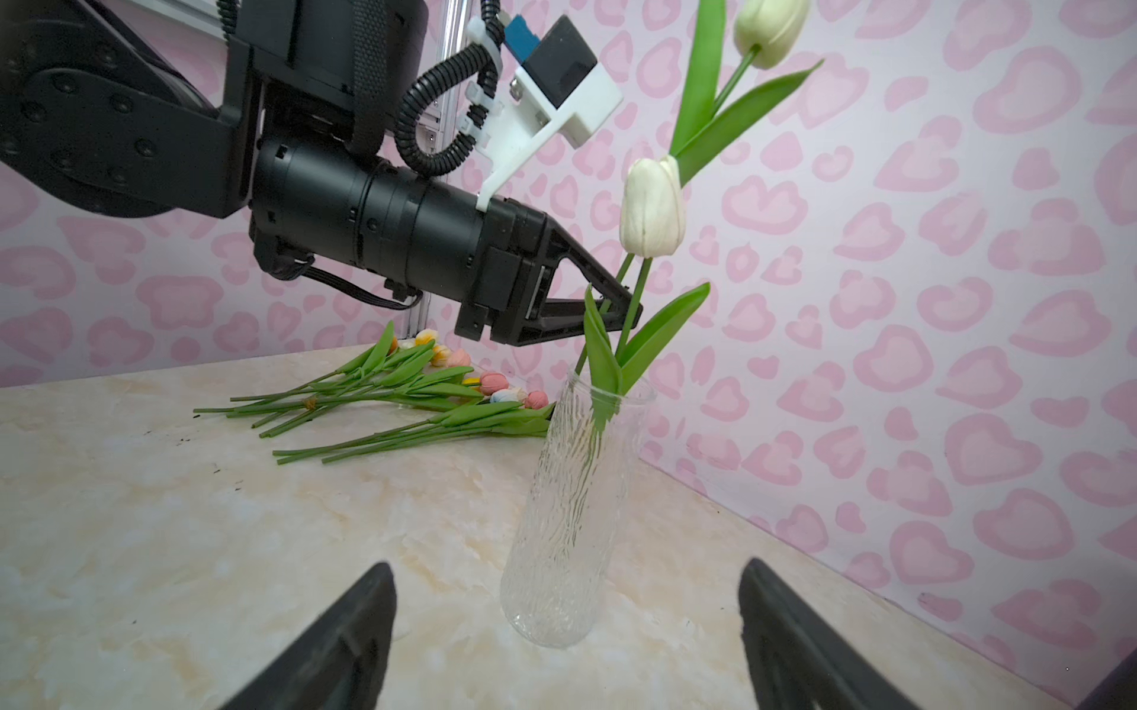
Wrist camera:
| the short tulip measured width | 0.03 metres |
